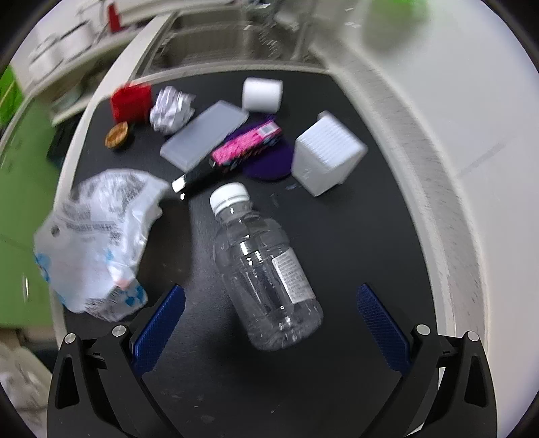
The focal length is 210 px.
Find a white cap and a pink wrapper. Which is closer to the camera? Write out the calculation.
White cap: pixel (229, 197), depth ≈ 15.6 cm
Pink wrapper: pixel (247, 145), depth ≈ 19.3 cm
Compare the depths: 15.6 < 19.3
Closer: white cap
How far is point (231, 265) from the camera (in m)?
0.142
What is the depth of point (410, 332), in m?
0.063
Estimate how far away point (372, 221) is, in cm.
22.0
